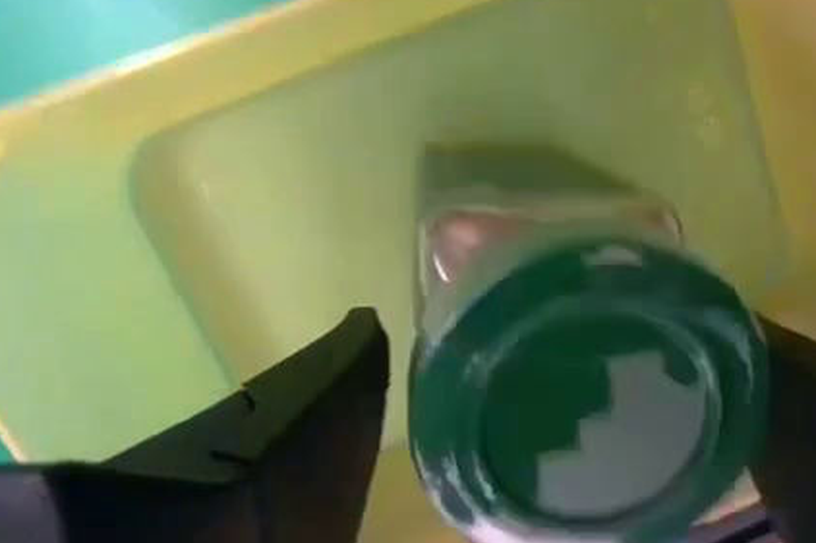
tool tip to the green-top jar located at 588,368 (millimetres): 33
